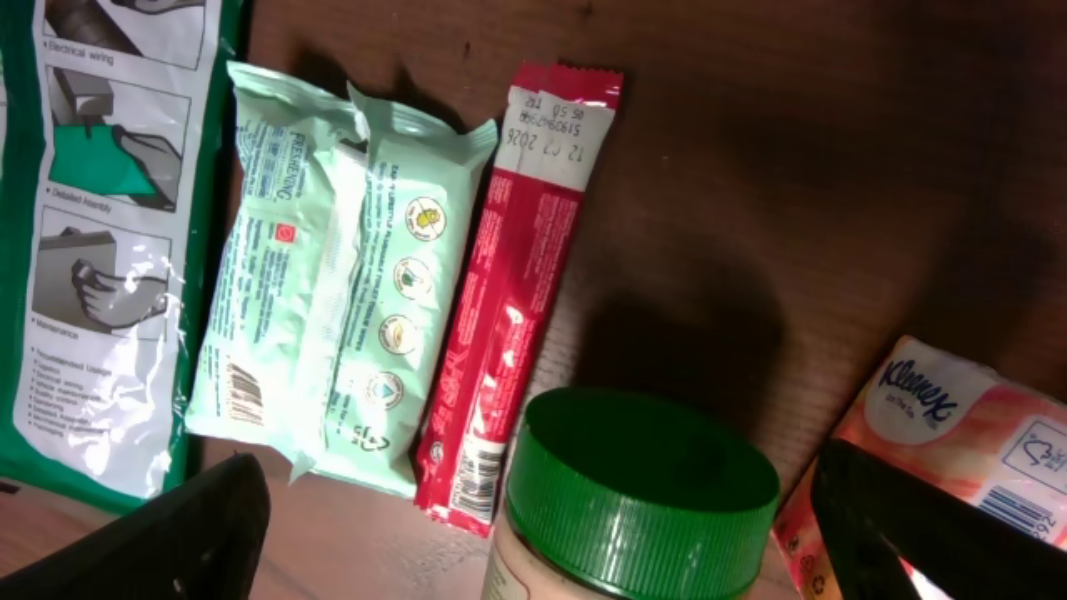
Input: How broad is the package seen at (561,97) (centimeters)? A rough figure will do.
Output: ~3 centimeters
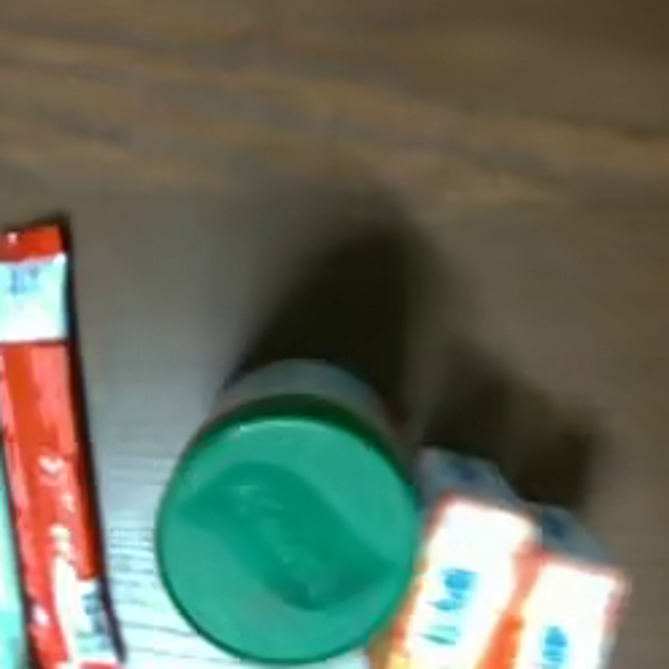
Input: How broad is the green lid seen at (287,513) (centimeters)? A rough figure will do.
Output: ~6 centimeters
